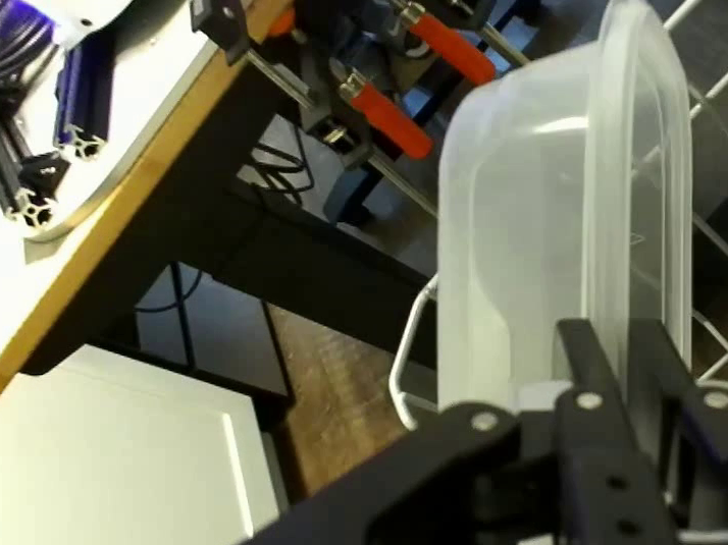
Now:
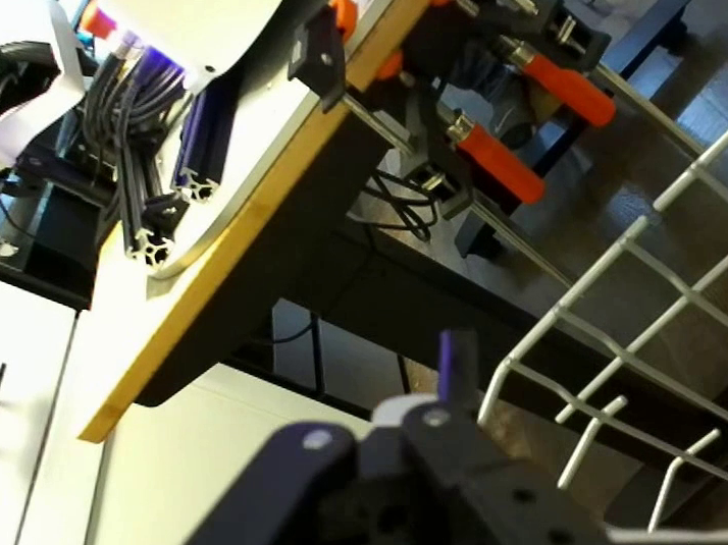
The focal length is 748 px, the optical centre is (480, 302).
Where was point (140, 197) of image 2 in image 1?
[10, 157]
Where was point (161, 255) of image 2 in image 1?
[44, 215]
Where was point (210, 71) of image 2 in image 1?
[86, 25]
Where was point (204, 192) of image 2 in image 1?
[90, 149]
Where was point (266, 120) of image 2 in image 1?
[155, 75]
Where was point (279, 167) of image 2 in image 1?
[172, 123]
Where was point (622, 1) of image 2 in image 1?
out of view
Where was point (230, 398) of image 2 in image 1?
[97, 379]
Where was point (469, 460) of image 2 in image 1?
on the gripper
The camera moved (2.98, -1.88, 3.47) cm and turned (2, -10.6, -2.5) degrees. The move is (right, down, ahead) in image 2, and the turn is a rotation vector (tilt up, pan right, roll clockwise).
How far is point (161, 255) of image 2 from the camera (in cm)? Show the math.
In image 1: (44, 215)
Lens distortion: small
With the camera's turn undone = (44, 215) rotated by (-2, 10.6, 2.5) degrees = (217, 233)
Disparity in x = 217 - 161 = 56 px
Pixels from centre = 217 - 480 = -263 px
Depth = (focal length · move right - pixels from centre · move ahead) / disparity = (748 · 2.98 - (-263) · 3.47) / 56 = (2229.04 - (-912.61)) / 56 = 3141.65 / 56 = 56.1 cm
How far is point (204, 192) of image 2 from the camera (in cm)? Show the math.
In image 1: (90, 149)
Lens distortion: small
With the camera's turn undone = (90, 149) rotated by (-2, 10.6, 2.5) degrees = (260, 173)
Disparity in x = 260 - 204 = 56 px
Pixels from centre = 260 - 480 = -220 px
Depth = (focal length · move right - pixels from centre · move ahead) / disparity = (748 · 2.98 - (-220) · 3.47) / 56 = (2229.04 - (-763.4)) / 56 = 2992.44 / 56 = 53.4 cm
